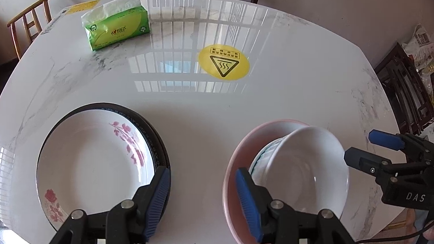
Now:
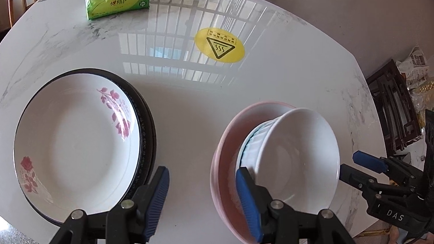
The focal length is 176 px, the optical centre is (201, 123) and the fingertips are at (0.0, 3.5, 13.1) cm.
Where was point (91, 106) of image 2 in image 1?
[106, 140]
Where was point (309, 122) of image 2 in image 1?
[316, 137]
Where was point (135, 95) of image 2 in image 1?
[146, 125]
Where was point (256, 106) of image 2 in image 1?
[265, 126]
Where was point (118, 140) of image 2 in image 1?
[134, 170]
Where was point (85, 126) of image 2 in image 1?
[102, 158]
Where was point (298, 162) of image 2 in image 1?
[308, 175]
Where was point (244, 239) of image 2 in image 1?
out of view
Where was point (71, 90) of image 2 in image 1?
[85, 126]
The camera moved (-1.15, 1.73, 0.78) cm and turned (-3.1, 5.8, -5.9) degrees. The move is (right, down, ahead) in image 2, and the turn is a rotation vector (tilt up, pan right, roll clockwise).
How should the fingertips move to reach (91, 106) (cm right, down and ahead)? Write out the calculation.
Same point in image 1: (106, 140)
Lens distortion: too large to triangulate
Depth: about 18.7 cm
Right of the camera: about -13.6 cm
Down from the camera: about -2.1 cm
Offset = (right, down, depth) - fingertips = (-13.6, -2.1, 18.7) - (0.0, 3.5, 13.1) = (-13.6, -5.6, 5.6) cm
Would the fingertips close on that exact spot? no
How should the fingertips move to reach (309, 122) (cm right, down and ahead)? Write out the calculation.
Same point in image 1: (316, 137)
Lens distortion: too large to triangulate
Depth: about 15.1 cm
Right of the camera: about 10.7 cm
Down from the camera: about -0.1 cm
Offset = (right, down, depth) - fingertips = (10.7, -0.1, 15.1) - (0.0, 3.5, 13.1) = (10.7, -3.6, 2.0) cm
Would the fingertips close on that exact spot? no
